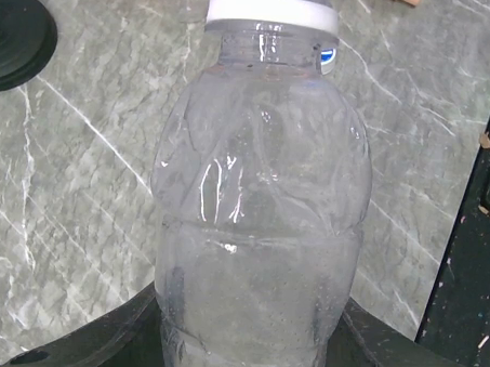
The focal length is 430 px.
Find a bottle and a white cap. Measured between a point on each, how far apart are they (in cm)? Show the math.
Bottle: at (262, 174), depth: about 8.4 cm
White cap: at (230, 7), depth: about 9.0 cm
Difference in the image plane: about 3.8 cm
Depth difference = 9.0 - 8.4 = 0.6 cm
Distance = sqrt(difference in the image plane^2 + depth difference^2) = sqrt(3.8^2 + 0.6^2) = 3.8 cm
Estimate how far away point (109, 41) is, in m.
0.404
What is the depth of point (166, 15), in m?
0.412
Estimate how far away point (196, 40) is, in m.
0.404
